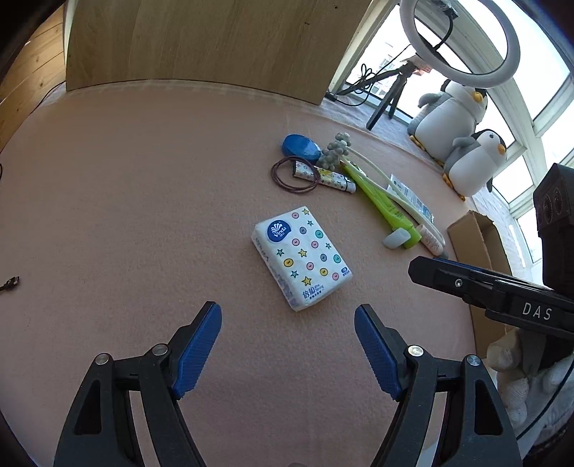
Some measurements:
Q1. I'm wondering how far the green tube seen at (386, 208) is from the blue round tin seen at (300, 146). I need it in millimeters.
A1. 132 mm

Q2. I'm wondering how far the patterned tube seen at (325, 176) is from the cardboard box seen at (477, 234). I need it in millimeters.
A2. 278 mm

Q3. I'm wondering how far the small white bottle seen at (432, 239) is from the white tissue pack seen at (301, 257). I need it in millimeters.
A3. 222 mm

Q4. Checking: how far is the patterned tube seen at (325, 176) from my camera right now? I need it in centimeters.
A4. 24.9 cm

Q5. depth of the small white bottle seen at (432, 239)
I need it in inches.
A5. 10.6 in

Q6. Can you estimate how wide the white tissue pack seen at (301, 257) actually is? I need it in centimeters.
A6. 5.7 cm

